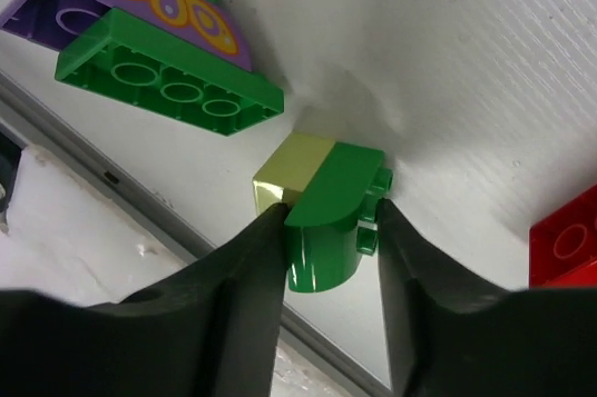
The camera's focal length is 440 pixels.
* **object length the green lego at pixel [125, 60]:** 7 centimetres.
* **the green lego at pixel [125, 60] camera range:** 13 centimetres.
